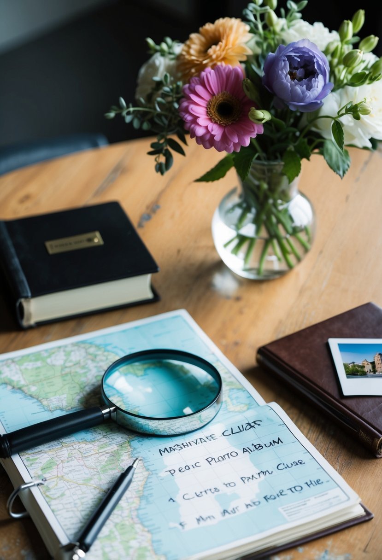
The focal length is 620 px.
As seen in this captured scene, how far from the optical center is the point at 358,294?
3.54ft

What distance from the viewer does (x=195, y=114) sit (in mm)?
850

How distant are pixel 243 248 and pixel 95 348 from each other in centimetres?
33

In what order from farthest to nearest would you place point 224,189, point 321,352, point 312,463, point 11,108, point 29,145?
point 11,108 → point 29,145 → point 224,189 → point 321,352 → point 312,463

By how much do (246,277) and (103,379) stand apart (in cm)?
39

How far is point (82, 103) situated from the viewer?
12.3 feet

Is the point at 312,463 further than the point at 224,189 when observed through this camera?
No

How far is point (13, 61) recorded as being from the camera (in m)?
4.11

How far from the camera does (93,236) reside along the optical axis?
3.65 feet

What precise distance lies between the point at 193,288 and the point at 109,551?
21.0 inches

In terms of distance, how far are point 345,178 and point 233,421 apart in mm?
771

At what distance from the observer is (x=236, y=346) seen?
3.24 ft

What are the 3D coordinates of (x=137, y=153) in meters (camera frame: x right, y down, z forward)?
(-0.13, -0.30, 1.50)

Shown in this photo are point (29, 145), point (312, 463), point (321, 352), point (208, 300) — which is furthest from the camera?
point (29, 145)

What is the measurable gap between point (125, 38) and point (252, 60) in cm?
362

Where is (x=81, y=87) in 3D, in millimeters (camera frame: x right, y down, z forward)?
(-681, -1202, 3877)

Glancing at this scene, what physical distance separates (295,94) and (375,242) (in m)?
0.49

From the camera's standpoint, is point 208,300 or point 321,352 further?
point 208,300

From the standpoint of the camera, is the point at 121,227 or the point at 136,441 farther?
the point at 121,227

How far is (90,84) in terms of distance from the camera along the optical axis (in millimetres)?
3895

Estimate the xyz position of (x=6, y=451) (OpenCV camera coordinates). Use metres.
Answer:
(-0.22, 0.20, 0.74)

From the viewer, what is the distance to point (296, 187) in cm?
105

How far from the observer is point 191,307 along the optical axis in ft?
3.49
